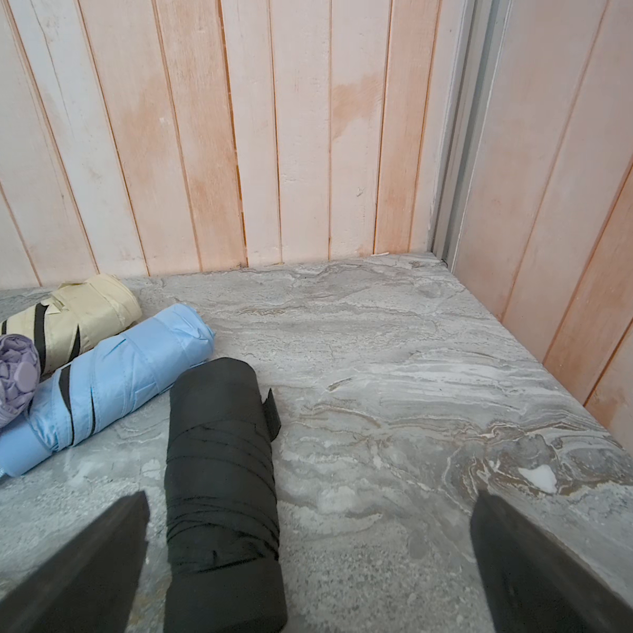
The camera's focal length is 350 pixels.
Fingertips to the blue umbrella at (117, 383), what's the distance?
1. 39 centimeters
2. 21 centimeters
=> 2
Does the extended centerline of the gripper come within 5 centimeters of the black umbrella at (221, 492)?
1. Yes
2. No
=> 2
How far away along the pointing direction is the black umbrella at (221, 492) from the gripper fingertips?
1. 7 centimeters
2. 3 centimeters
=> 1
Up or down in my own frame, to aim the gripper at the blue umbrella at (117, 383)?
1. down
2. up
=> 1
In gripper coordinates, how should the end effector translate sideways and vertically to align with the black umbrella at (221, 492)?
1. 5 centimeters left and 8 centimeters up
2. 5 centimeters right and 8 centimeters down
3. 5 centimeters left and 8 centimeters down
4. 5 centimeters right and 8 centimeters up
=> 3
